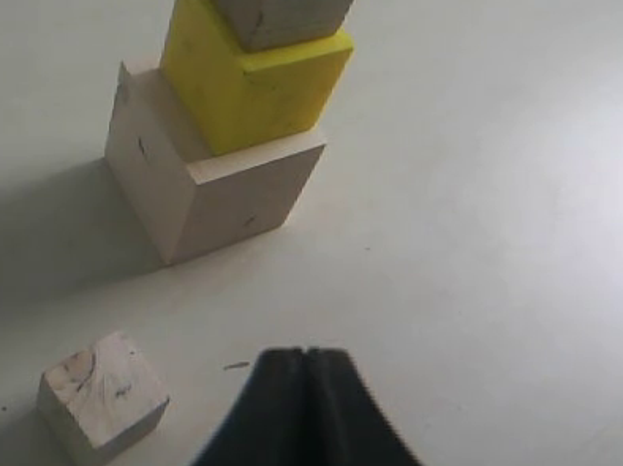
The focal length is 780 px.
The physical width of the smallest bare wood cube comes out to 5.0 centimetres.
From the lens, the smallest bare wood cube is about 32.8 centimetres away.
